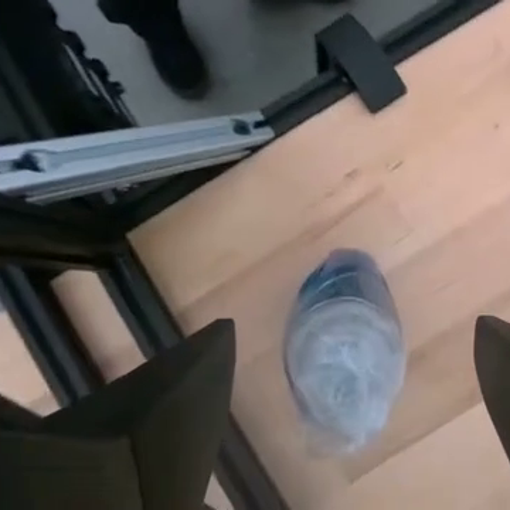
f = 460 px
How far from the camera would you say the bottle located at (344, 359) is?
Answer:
10.7 cm.
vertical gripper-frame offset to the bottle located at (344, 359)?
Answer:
Down: 0.4 cm.
